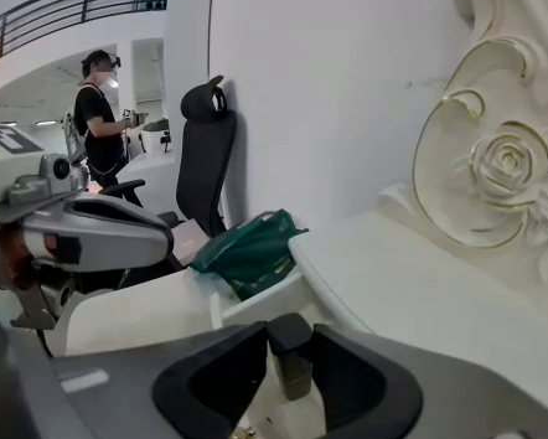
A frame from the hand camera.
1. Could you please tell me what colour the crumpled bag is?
Dark green
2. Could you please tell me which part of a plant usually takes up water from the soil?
The roots usually take up water from the soil.
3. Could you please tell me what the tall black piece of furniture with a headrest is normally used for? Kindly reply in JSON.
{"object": "office chair", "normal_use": "sitting on, usually while working at a desk"}
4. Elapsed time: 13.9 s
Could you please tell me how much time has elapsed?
The elapsed time is 13.9 s.
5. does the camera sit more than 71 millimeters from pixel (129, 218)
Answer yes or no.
yes
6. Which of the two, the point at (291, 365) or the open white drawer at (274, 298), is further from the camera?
the open white drawer
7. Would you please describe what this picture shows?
A robot's gripper is positioned over an open drawer of an ornate white table, with a bag, an office chair, part of a robot arm and a standing person in the background.
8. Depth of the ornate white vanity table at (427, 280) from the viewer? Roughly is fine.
114 millimeters
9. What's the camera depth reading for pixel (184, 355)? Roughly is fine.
54 millimeters
